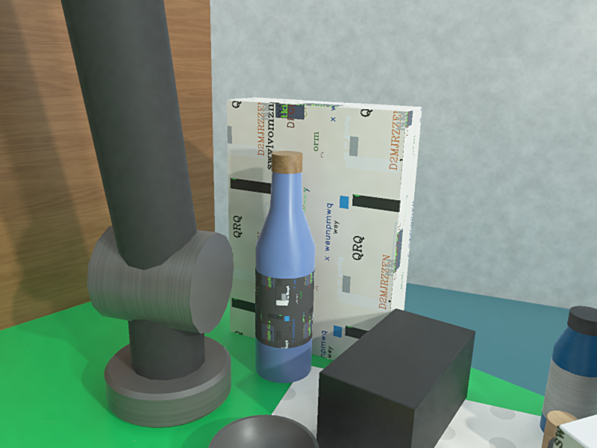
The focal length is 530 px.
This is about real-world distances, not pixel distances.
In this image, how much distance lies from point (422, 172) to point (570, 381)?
7.556ft

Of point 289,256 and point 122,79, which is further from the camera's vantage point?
point 289,256

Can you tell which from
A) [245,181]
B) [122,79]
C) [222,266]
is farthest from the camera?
[245,181]

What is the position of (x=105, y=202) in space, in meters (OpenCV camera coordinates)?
(-0.256, -0.028, 0.707)

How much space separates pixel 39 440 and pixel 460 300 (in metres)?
2.444

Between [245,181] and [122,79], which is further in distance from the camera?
[245,181]

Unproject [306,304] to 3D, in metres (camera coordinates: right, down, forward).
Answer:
(0.008, 0.080, 0.530)

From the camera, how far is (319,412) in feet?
1.453

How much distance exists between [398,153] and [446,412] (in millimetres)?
237

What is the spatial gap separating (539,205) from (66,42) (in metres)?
2.375

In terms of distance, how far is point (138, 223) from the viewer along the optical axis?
429mm

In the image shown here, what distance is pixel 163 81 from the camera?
15.49 inches

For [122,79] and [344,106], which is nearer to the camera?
[122,79]

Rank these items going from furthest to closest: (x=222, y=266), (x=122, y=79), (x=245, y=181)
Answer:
(x=245, y=181) → (x=222, y=266) → (x=122, y=79)

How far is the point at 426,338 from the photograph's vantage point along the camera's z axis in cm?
49.0

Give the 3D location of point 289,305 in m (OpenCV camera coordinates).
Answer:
(-0.009, 0.079, 0.520)

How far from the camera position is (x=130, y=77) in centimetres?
37.6

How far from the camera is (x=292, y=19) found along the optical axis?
271.6 centimetres

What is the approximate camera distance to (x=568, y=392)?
45.3 cm

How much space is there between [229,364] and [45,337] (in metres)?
0.252

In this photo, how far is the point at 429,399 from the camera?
16.40 inches

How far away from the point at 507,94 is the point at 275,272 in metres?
2.269

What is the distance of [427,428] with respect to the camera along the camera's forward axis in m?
0.427
